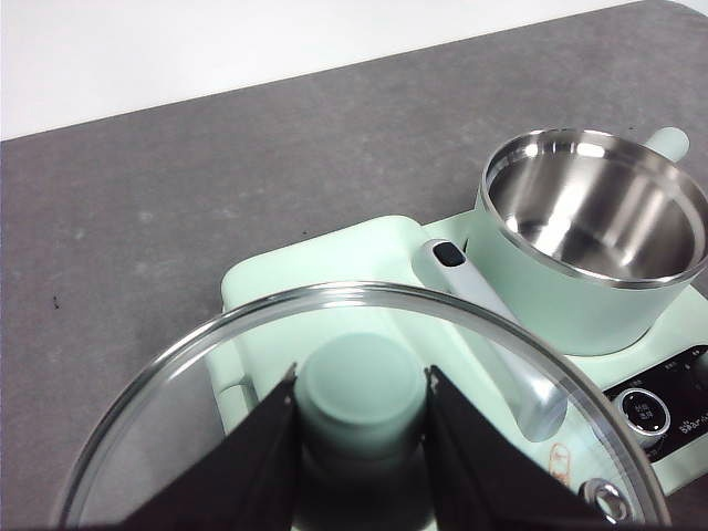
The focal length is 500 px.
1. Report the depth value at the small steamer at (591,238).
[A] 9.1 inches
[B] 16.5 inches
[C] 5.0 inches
[B] 16.5 inches
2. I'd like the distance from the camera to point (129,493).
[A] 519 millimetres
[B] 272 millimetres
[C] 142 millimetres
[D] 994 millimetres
[C] 142 millimetres
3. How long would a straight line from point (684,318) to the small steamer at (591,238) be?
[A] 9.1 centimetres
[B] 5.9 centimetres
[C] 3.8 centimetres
[A] 9.1 centimetres
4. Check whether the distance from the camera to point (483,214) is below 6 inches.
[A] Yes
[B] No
[B] No
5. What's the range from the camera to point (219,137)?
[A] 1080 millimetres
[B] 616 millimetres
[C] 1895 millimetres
[B] 616 millimetres
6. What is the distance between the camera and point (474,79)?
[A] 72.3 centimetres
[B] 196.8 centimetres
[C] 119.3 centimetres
[A] 72.3 centimetres
